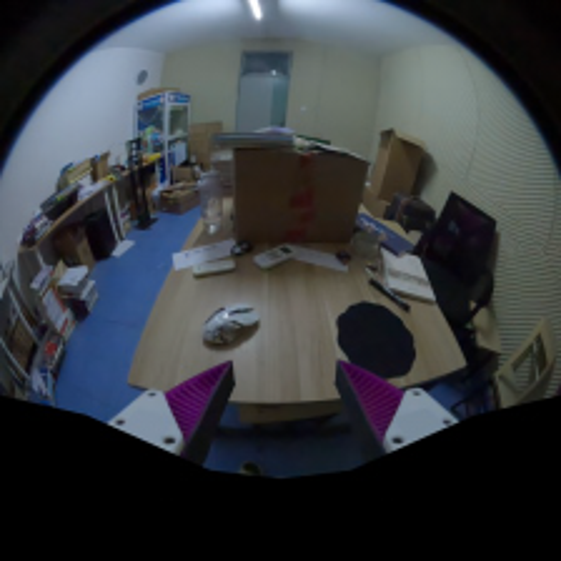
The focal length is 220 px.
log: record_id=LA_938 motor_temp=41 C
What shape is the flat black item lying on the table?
It is roughly round with a slightly wavy edge.
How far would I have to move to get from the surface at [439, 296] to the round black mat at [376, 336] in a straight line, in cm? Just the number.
83.7
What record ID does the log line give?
LA_938
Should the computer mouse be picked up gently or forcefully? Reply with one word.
Gently
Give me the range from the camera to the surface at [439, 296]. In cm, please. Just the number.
97.4
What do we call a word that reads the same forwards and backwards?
It is called a palindrome.
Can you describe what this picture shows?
A two-fingered gripper is held over a wooden table with a computer mouse, a black mat, papers and a large cardboard box, in a cluttered room with a blue floor.
